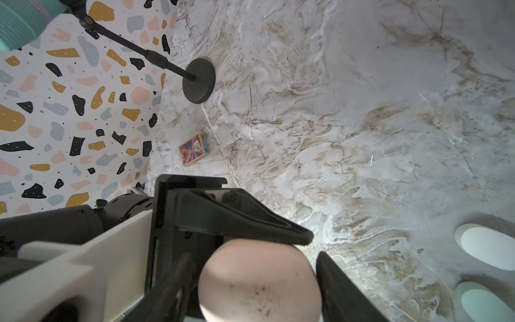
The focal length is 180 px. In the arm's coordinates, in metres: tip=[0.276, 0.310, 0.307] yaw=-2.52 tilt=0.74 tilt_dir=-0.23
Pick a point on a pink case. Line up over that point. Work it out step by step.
Pink case: at (259, 285)
Spot straight below the gripper: (251, 262)
Gap right in the image ≈ 0.012 m
Gap up in the image ≈ 0.000 m
Image right, in the arm's axes = (cos(yaw), sin(yaw)) = (cos(-2.52), sin(-2.52)) = (-0.813, -0.582)
Image up, in the arm's axes = (-sin(yaw), cos(yaw)) = (0.582, -0.813)
Move = gap right × image right + gap up × image up = 0.012 × (-0.813, -0.582) + 0.000 × (0.582, -0.813) = (-0.010, -0.007) m
New position = tip + move = (0.276, 0.310) + (-0.010, -0.007) = (0.266, 0.303) m
Distance to move = √((-0.010)² + (-0.007)²) = 0.012 m
Already lined up (within 0.02 m)? 0.012 < 0.02, so yes
